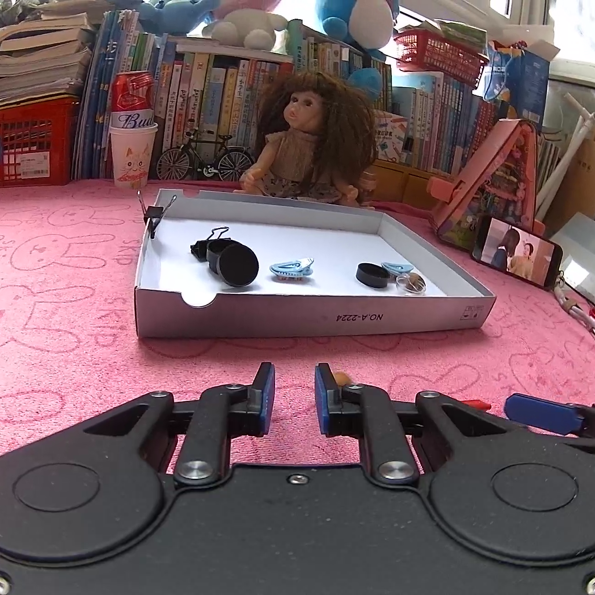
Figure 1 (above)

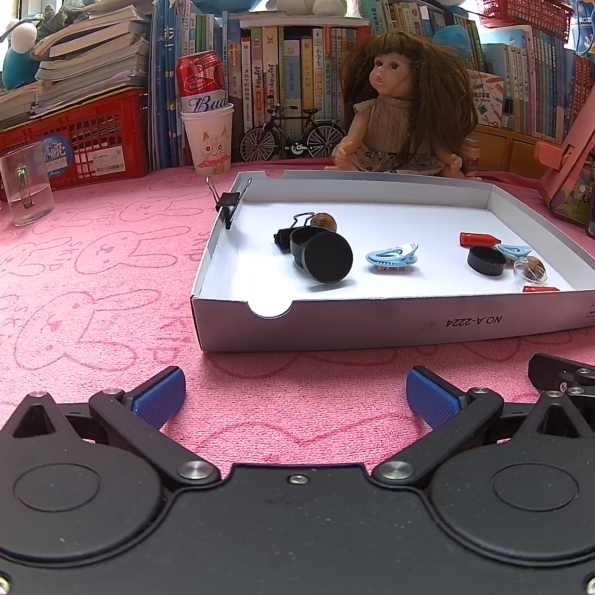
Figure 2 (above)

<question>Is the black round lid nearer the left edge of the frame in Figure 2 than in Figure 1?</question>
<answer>No</answer>
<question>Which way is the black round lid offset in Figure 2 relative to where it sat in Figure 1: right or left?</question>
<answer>Right</answer>
